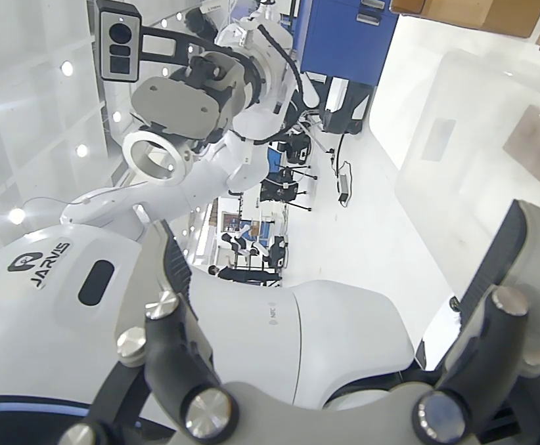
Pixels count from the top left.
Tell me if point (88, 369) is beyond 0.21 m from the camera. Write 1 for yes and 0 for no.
1
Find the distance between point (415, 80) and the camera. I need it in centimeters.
53.7 cm
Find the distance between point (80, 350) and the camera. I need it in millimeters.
349 mm
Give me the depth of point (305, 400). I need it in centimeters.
44.2 cm
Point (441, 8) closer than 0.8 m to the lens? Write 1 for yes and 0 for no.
1
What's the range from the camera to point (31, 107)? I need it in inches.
167.2 in
